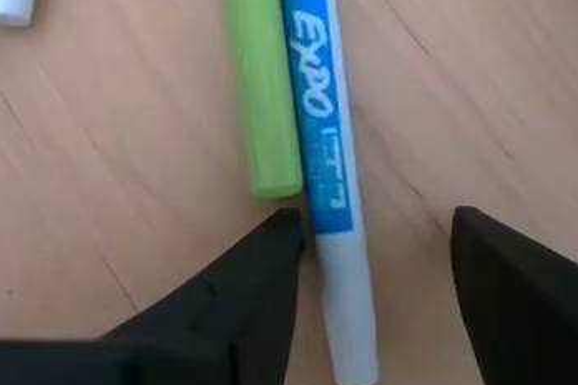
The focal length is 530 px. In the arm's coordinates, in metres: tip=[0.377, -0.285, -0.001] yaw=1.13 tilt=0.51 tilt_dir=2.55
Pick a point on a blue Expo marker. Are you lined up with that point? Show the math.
Blue Expo marker: at (319, 85)
Spot straight below the gripper: (370, 227)
Offset right in the image: about -0.011 m
Offset up in the image: about 0.027 m
Image right, in the arm's axes = (cos(yaw), sin(yaw)) = (cos(1.13), sin(1.13)) = (0.427, 0.904)
Image up, in the arm's axes = (-sin(yaw), cos(yaw)) = (-0.904, 0.427)
Move = offset right * image right + offset up * image up = -0.011 * (0.427, 0.904) + 0.027 * (-0.904, 0.427) = (-0.029, 0.002) m
Goal = tip + move = (0.377, -0.285) + (-0.029, 0.002) = (0.348, -0.283) m
Length of the move = sqrt((-0.029)^2 + 0.002^2) = 0.029 m
Lined up (within 0.02 m)? 0.029 >= 0.02, so no
